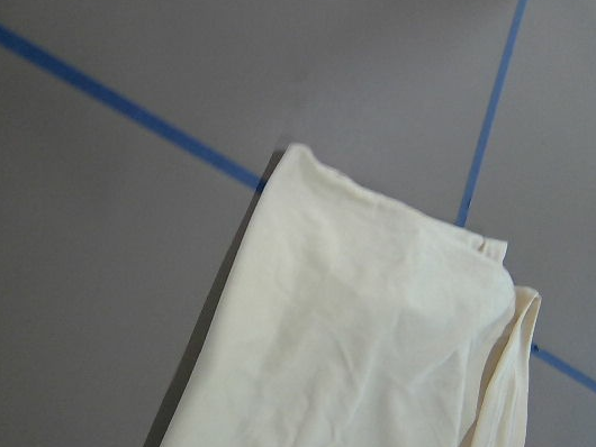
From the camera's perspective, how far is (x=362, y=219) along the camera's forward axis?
1.150 ft

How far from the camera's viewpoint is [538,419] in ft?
1.50

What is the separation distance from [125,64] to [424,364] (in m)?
0.27

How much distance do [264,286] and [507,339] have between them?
0.24 m

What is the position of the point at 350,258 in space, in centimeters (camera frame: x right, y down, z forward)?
(3.4, 2.3, 34.1)

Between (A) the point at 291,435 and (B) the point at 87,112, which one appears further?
(A) the point at 291,435

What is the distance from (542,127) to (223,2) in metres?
0.33

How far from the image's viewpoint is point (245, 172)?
30.4cm

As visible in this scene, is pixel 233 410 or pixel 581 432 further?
pixel 581 432

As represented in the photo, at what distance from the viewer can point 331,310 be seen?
327mm

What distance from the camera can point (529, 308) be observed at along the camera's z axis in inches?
17.66

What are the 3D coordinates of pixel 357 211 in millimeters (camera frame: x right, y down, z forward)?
(39, -8, 349)

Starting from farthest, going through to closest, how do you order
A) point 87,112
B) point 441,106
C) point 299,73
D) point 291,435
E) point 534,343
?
point 534,343, point 441,106, point 299,73, point 291,435, point 87,112

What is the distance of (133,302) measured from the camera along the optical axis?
0.27m

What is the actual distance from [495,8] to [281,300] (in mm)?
329

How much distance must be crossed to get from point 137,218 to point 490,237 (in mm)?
301

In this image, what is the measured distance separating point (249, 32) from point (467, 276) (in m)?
0.24

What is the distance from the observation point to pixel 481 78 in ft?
1.47

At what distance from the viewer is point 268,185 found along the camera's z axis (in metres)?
0.31

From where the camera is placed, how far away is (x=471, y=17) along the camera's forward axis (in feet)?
1.45

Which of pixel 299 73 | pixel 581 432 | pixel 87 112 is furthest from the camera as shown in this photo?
pixel 581 432

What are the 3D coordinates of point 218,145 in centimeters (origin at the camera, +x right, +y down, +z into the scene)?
(-4.5, -4.4, 29.4)
